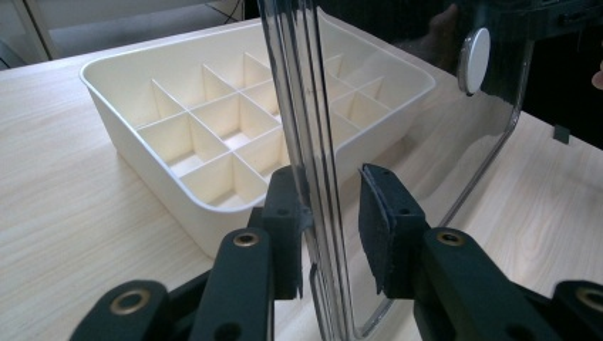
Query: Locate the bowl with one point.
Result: no bowl in view
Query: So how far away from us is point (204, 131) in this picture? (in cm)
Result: around 26.7 centimeters
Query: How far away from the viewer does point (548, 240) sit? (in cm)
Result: around 30.3 centimeters
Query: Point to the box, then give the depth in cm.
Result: (128, 91), 28.8 centimeters
